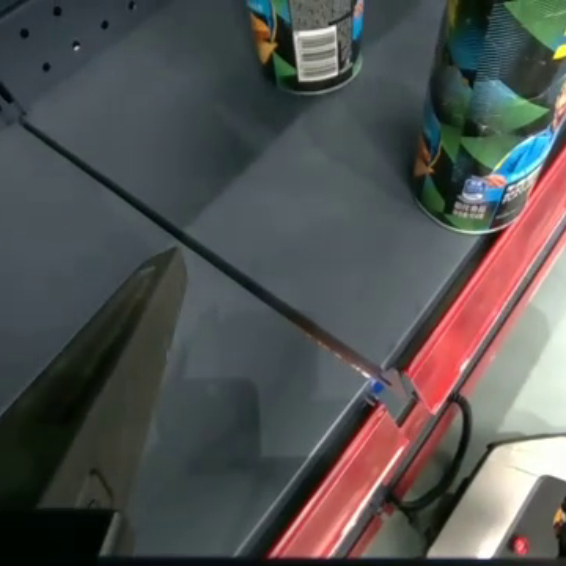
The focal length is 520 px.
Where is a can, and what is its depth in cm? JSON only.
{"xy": [513, 41], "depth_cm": 18.6}
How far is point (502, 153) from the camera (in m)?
0.232
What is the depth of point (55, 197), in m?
0.300
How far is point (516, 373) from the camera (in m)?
1.196
